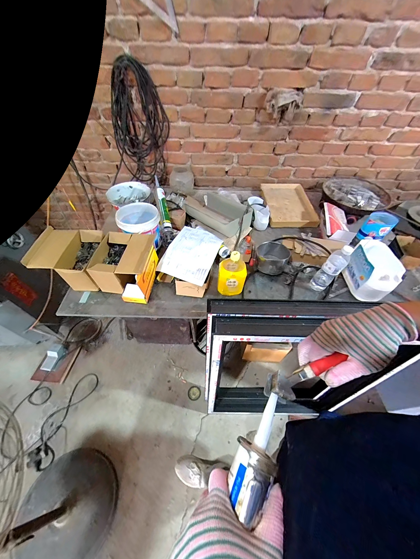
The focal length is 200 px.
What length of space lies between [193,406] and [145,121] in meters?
1.647

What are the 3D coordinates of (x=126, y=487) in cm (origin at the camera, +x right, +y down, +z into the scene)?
(-42.8, 106.8, 101.5)

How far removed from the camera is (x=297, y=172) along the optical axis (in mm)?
1263

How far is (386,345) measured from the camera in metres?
0.269

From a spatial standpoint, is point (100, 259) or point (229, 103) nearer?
point (100, 259)

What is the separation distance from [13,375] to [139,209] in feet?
4.665

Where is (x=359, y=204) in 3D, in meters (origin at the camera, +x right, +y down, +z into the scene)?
(0.793, -0.399, 1.046)

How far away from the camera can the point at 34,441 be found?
111.7 cm

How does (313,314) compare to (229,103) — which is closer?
(313,314)

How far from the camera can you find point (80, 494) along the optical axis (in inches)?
37.76

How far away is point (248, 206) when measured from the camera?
1.008 meters

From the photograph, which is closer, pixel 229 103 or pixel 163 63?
pixel 163 63

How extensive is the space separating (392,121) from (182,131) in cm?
107.3

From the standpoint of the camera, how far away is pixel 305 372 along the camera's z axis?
0.287m

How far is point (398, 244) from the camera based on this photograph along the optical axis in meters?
0.920

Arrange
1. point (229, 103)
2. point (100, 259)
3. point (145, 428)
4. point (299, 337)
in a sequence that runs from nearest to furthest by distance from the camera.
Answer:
point (299, 337) → point (100, 259) → point (229, 103) → point (145, 428)

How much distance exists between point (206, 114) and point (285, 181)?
616 mm

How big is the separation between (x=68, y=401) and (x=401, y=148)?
249.0 cm

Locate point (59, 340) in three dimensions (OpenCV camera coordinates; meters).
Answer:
(-1.100, 0.447, 1.443)

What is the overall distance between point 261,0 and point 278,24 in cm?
10.7

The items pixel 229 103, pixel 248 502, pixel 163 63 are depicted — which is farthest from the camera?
pixel 229 103

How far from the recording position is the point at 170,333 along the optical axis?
120.8 cm

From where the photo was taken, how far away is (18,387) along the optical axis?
4.164 ft
